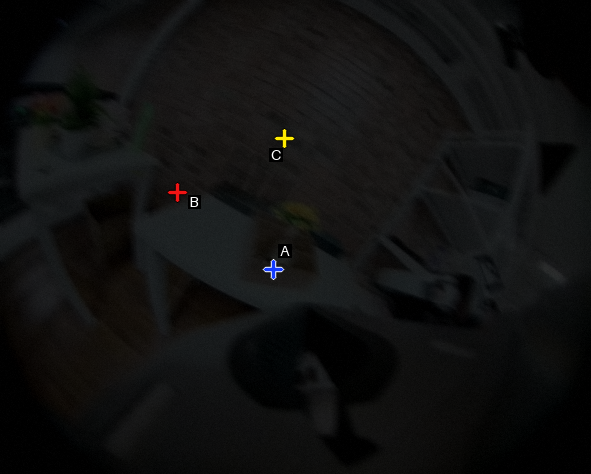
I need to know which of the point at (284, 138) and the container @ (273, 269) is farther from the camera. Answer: point at (284, 138)
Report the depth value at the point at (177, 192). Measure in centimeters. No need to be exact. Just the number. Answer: 74
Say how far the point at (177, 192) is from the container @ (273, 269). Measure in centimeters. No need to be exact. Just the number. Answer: 94
